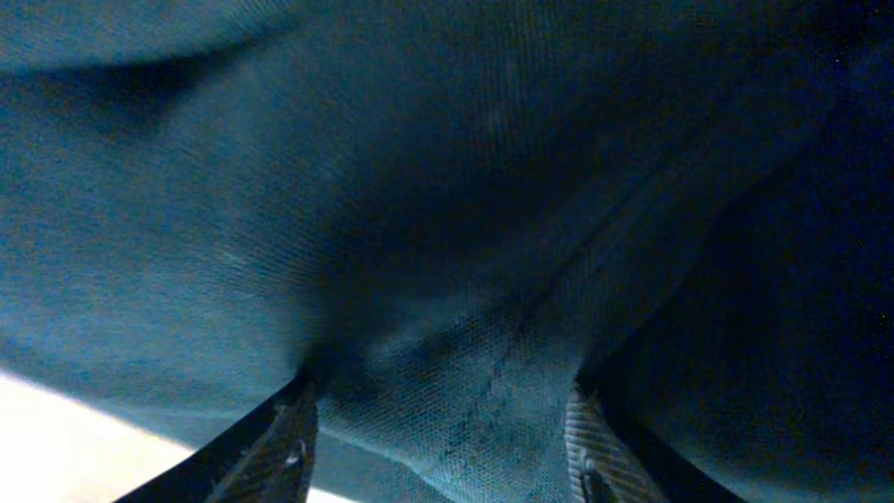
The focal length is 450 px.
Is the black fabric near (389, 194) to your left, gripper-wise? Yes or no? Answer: yes
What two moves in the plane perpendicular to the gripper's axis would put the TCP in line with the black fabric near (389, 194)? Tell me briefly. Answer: Shift 1.1 centimeters to the left and 4.4 centimeters up.
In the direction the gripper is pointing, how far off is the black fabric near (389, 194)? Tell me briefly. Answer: The black fabric near (389, 194) is 1.4 centimeters ahead.
